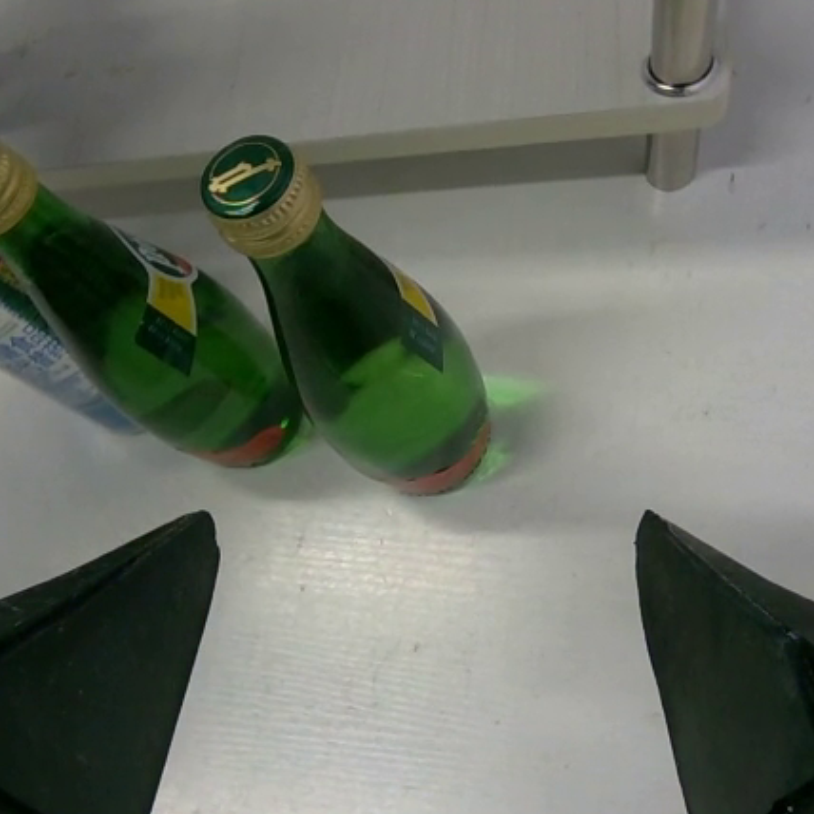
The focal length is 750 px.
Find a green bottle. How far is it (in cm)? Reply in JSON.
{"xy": [164, 341], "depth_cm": 26.7}
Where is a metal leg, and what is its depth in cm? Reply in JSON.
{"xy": [676, 71], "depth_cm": 30.3}
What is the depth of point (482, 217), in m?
0.389
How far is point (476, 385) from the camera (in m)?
0.294
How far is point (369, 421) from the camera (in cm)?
25.9
